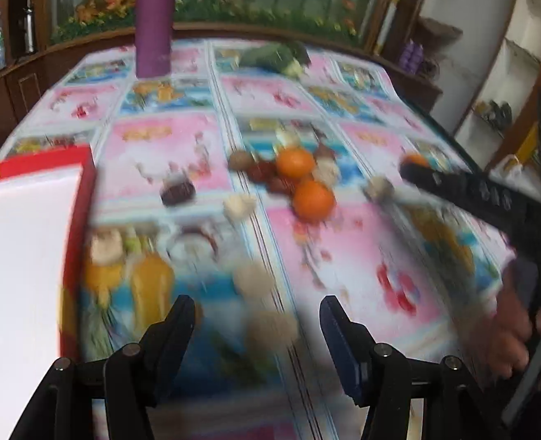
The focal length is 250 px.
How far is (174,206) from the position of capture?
0.595ft

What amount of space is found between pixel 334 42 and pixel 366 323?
1.482 meters

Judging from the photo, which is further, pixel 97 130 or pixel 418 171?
pixel 97 130

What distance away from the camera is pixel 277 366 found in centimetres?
12.4

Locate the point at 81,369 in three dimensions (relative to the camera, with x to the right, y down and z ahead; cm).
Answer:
(-6.4, 5.0, 5.7)

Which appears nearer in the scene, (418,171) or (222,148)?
(418,171)

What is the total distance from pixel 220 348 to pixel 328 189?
132 millimetres

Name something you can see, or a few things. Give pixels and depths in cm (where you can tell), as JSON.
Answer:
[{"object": "small pale lumps", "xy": [273, 328], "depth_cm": 13.9}, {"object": "box", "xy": [5, 268]}]

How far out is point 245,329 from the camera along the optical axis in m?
0.135

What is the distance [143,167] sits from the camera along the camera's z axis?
0.203 metres

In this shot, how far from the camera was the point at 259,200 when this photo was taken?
20.3 centimetres

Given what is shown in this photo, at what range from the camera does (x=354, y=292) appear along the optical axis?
0.543ft

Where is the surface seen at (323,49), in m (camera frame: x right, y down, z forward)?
(0.295, -0.928, 1.137)

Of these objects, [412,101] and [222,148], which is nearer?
[222,148]

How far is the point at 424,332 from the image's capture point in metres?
0.152

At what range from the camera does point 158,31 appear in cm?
28.5

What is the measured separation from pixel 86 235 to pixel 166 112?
0.186m

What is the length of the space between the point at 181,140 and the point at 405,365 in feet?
0.830
